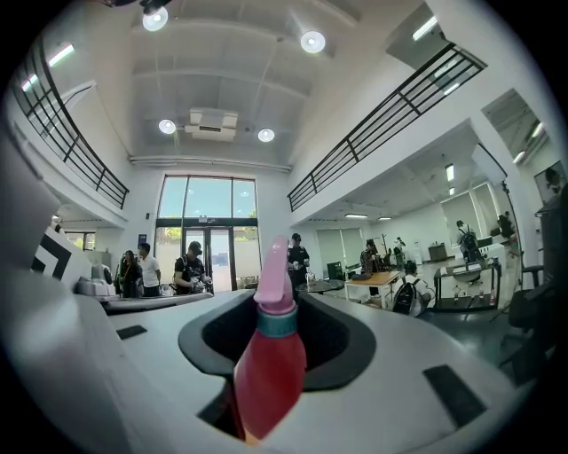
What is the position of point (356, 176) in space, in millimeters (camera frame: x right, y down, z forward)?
(1186, -808, 1928)

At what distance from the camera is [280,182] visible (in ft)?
14.047

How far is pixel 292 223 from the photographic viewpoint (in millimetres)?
3879

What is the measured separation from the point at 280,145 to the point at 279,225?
2.677 metres

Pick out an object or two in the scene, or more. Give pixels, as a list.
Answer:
- bottle (272, 355)

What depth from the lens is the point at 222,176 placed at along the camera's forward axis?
12.330 ft

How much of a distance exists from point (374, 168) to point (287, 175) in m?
3.188

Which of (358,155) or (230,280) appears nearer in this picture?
(358,155)

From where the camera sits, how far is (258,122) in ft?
10.378

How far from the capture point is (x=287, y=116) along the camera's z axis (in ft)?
9.966

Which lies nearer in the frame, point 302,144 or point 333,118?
point 333,118

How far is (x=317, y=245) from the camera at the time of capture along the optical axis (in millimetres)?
4208

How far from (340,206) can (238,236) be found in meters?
2.800

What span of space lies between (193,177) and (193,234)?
174.6 cm

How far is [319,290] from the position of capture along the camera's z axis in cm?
145.1

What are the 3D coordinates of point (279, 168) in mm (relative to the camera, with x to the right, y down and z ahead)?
(-115, -1898, 4099)

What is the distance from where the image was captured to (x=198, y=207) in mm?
3343
